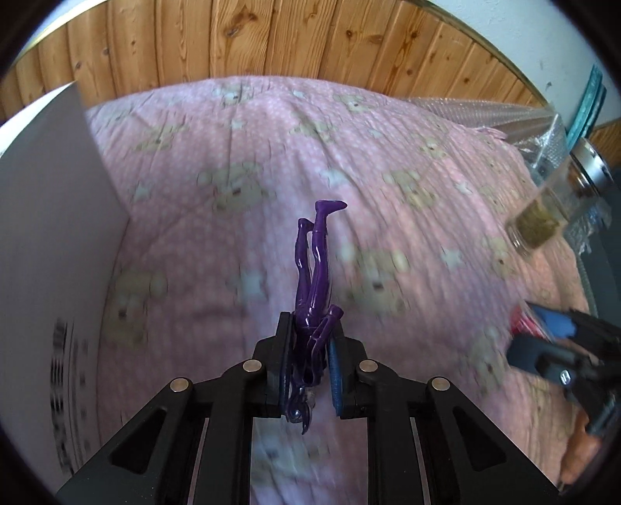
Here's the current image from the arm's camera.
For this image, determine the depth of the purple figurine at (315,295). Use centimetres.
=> 11.2 centimetres.
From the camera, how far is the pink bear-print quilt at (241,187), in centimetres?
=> 18.5 centimetres.
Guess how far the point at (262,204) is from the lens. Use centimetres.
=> 18.0 centimetres.
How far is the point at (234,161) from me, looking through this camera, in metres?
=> 0.198 metres.
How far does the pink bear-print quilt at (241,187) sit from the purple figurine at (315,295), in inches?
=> 4.7 inches.
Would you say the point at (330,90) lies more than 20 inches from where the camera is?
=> No.
